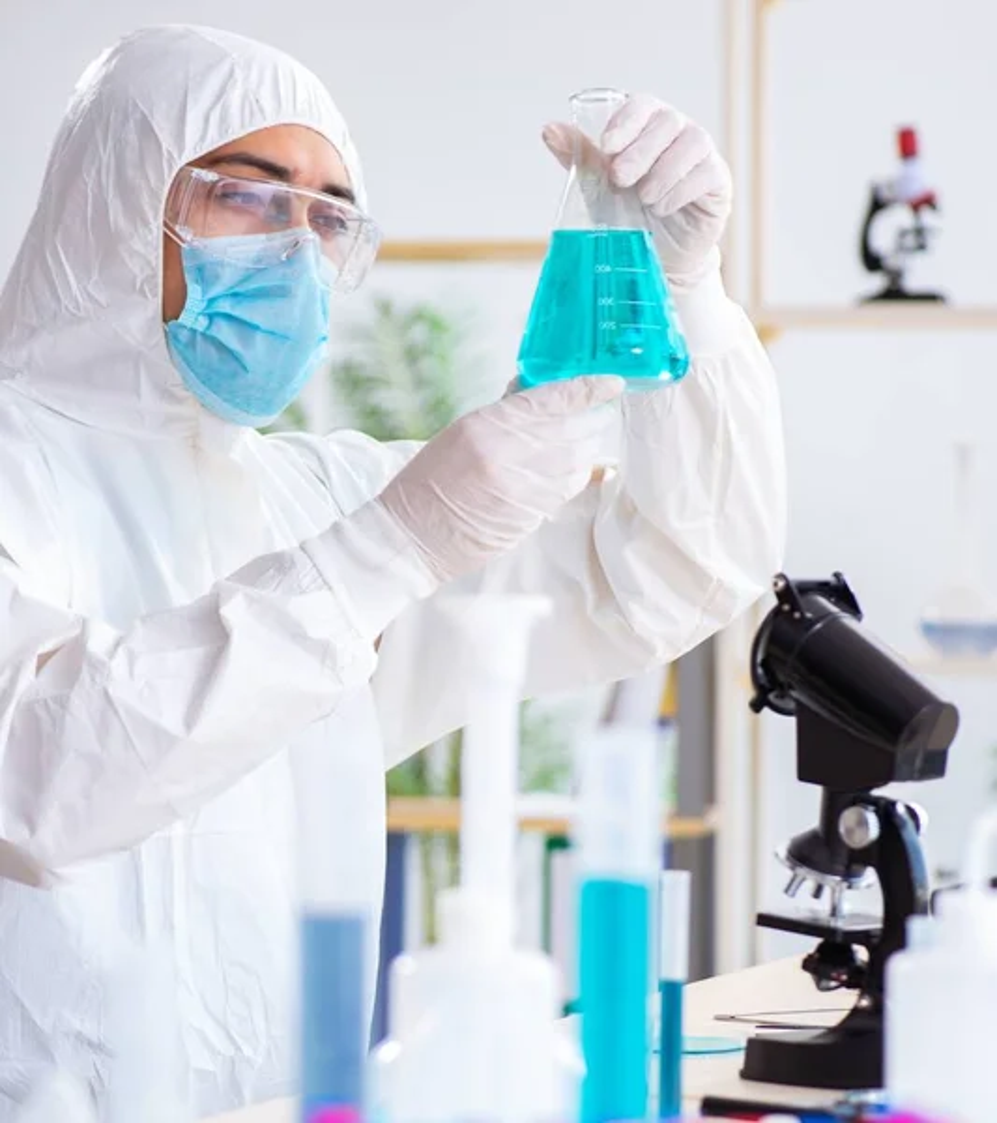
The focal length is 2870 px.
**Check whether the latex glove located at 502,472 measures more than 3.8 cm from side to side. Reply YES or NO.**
YES

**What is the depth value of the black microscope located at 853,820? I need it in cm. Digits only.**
165.2

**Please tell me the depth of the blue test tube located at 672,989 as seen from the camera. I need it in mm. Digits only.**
1534

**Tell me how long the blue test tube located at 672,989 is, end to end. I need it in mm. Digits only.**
131

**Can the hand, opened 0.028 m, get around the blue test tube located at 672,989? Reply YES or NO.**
YES

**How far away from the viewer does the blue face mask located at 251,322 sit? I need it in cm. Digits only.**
197.7

